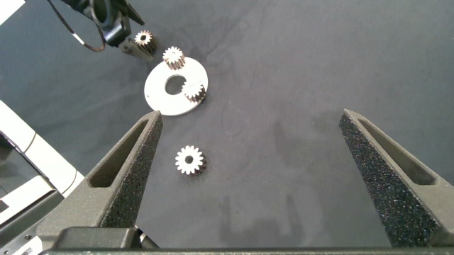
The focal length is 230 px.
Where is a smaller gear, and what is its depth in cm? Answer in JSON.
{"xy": [191, 159], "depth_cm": 41.6}
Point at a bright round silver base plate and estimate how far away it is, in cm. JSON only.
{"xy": [172, 105], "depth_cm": 47.0}
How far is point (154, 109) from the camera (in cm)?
47.6
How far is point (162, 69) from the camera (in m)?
0.504
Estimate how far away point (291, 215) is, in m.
0.380
